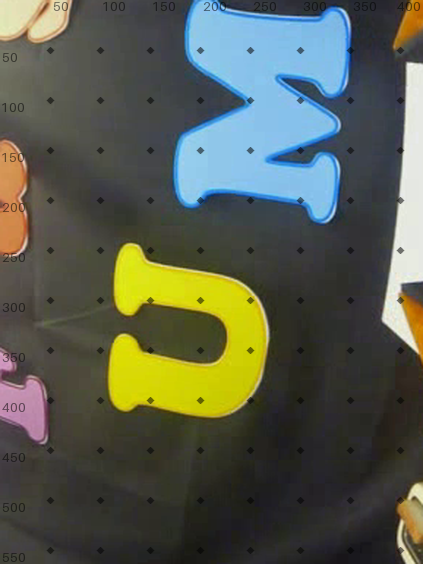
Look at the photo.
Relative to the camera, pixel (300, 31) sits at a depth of 65.8 cm.
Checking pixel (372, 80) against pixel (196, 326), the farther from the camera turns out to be pixel (196, 326).
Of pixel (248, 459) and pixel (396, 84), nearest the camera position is pixel (396, 84).
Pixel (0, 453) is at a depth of 98.2 cm.
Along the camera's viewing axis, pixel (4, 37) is 76.0 cm out.
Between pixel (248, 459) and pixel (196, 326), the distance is 28.2 cm.
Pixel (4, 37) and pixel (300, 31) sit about 64.3 cm from each other.
